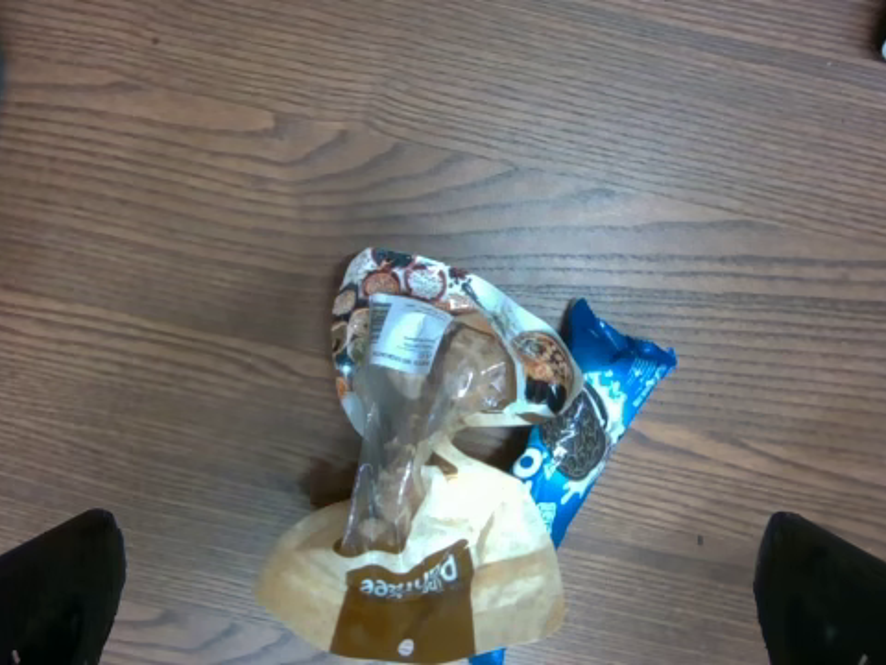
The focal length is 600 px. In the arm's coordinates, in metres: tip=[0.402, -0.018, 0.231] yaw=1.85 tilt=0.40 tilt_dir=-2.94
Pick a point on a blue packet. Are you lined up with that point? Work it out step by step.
Blue packet: at (626, 362)
Where the gripper would land: (415, 383)
Gap right in the picture ≈ 0.106 m
Gap up in the picture ≈ 0.009 m
Picture right, in the arm's axes = (cos(yaw), sin(yaw)) = (cos(1.85), sin(1.85)) = (-0.276, 0.961)
Picture up, in the arm's axes = (-sin(yaw), cos(yaw)) = (-0.961, -0.276)
Move = gap right × picture right + gap up × picture up = 0.106 × (-0.276, 0.961) + 0.009 × (-0.961, -0.276) = (-0.038, 0.099) m
Goal = tip + move = (0.402, -0.018) + (-0.038, 0.099) = (0.364, 0.081) m
Length of the move = √((-0.038)² + 0.099²) = 0.106 m
Lined up (within 0.02 m)? 0.106 ≥ 0.02, so no
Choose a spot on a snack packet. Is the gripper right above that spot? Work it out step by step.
Snack packet: at (410, 579)
Where the gripper would land: (415, 383)
Gap right in the picture ≈ -0.001 m
Gap up in the picture ≈ -0.097 m
Picture right, in the arm's axes = (cos(yaw), sin(yaw)) = (cos(1.85), sin(1.85)) = (-0.276, 0.961)
Picture up, in the arm's axes = (-sin(yaw), cos(yaw)) = (-0.961, -0.276)
Move = gap right × picture right + gap up × picture up = -0.001 × (-0.276, 0.961) + (-0.097) × (-0.961, -0.276) = (0.093, 0.026) m
Goal = tip + move = (0.402, -0.018) + (0.093, 0.026) = (0.495, 0.008) m
Length of the move = √(0.093² + 0.026²) = 0.097 m
Lined up (within 0.02 m)? 0.097 ≥ 0.02, so no
